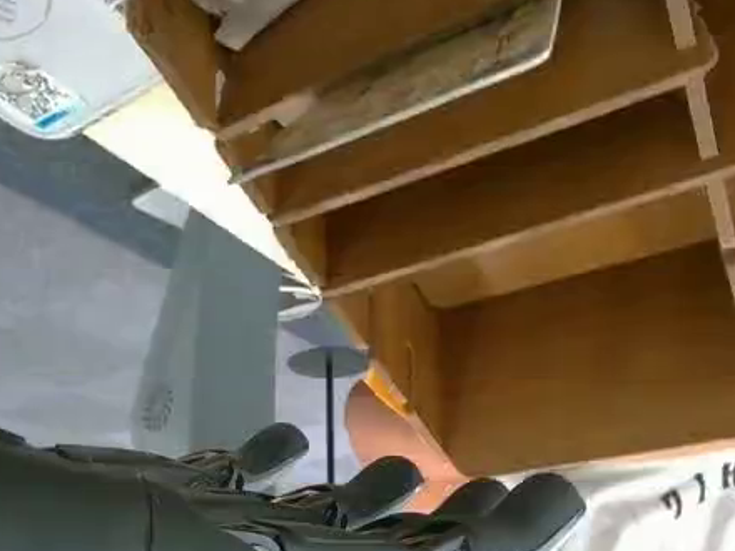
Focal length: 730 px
[INFO] which nearer the point at x=428, y=291 vs the point at x=207, y=368: The point at x=428, y=291.
[INFO] pixel of the box: x=657, y=256
